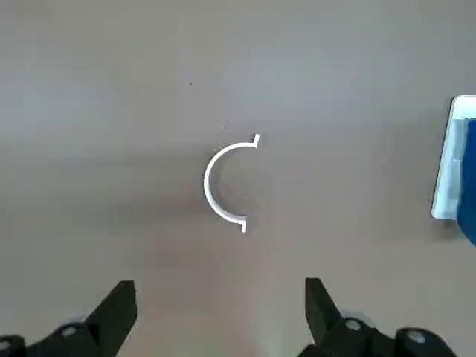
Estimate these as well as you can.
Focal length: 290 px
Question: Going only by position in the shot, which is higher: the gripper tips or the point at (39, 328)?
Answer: the gripper tips

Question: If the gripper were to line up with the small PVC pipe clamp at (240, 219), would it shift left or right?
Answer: right

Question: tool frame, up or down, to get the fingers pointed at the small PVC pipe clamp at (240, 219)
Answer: down

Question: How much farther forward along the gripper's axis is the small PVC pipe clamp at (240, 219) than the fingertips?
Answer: 41.8 cm

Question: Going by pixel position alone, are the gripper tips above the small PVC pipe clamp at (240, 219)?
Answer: no

